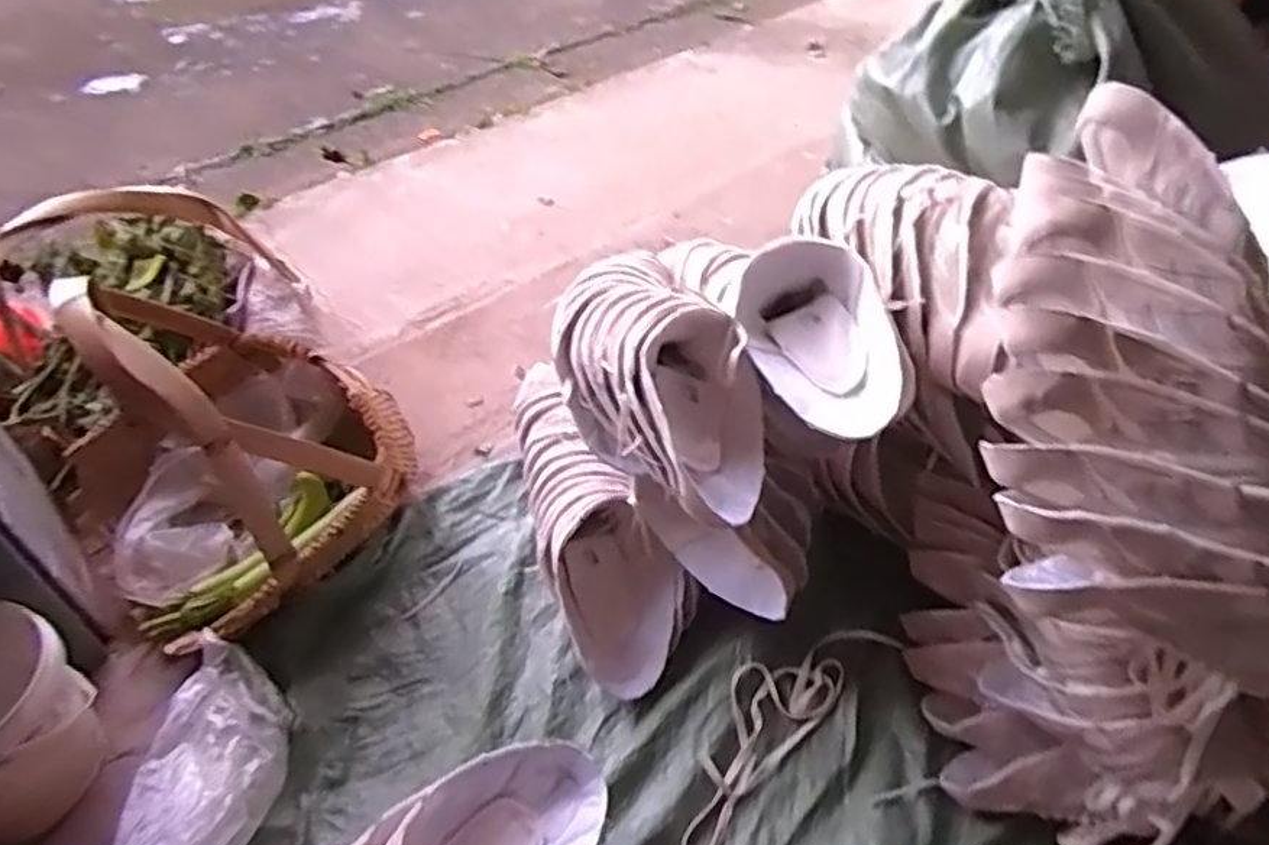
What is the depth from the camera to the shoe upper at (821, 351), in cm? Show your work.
Edge pixels: (776, 241), (867, 440)
Real size across the line of sight ≈ 21.8 cm
Apparent size = √((867 − 776)² + (440 − 241)²) = 219 px
Focal length ≈ 820 px
Depth = focal length × real size ÷ apparent size = 820 × 21.8 ÷ 219 = 81.6 cm
